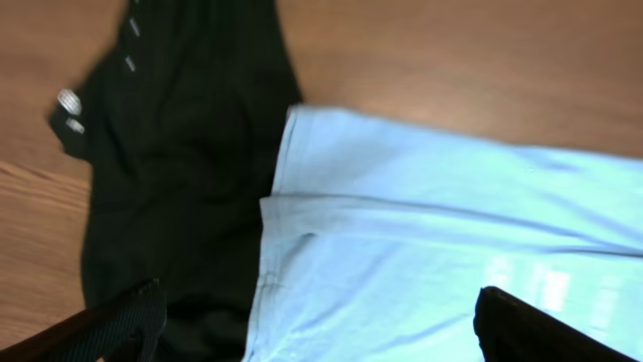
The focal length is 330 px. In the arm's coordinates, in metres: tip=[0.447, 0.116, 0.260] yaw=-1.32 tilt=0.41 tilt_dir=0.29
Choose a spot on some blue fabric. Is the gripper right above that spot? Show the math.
Blue fabric: at (418, 214)
Where the gripper would land: (325, 201)
Error right in the image ~ 0.102 m
Error up in the image ~ -0.013 m
Image right, in the arm's axes = (cos(yaw), sin(yaw)) = (cos(-1.32), sin(-1.32)) = (0.248, -0.969)
Image up, in the arm's axes = (-sin(yaw), cos(yaw)) = (0.969, 0.248)
Move = error right * image right + error up * image up = 0.102 * (0.248, -0.969) + (-0.013) * (0.969, 0.248) = (0.013, -0.102) m
Goal = tip + move = (0.447, 0.116) + (0.013, -0.102) = (0.460, 0.014) m
Length of the move = sqrt(0.013**2 + (-0.102)**2) = 0.103 m
Lined up (within 0.02 m)? 0.103 >= 0.02, so no
